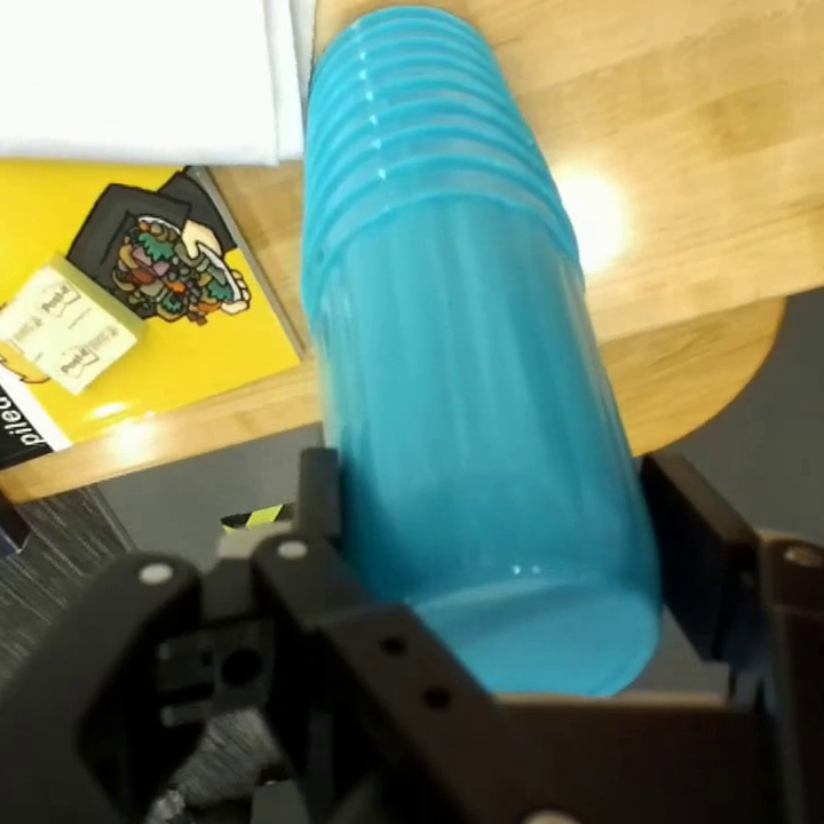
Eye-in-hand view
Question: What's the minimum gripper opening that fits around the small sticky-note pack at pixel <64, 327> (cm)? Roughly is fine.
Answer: 5 cm.

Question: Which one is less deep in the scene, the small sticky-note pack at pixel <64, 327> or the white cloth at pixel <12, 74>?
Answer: The white cloth.

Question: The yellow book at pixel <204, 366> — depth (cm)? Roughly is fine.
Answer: 40 cm.

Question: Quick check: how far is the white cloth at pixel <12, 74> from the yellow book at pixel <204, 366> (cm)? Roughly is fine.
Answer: 15 cm.

